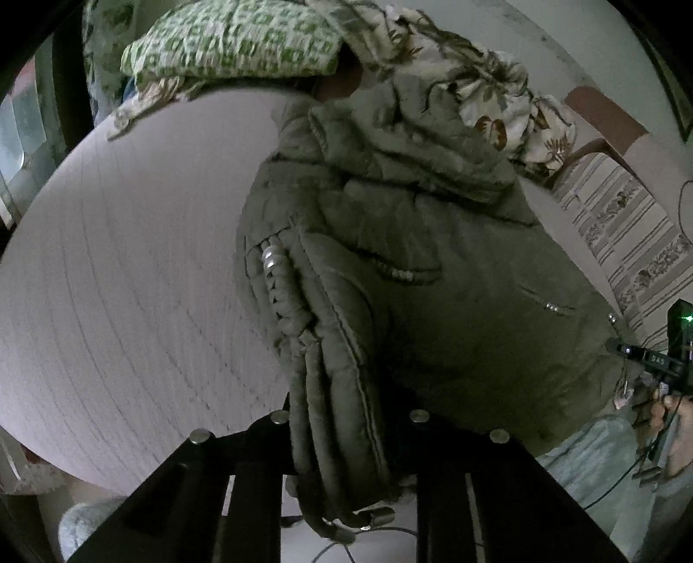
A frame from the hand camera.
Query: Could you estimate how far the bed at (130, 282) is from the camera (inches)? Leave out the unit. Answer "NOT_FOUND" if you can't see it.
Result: 7.1
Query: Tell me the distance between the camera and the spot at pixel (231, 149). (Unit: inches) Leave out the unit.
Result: 12.1
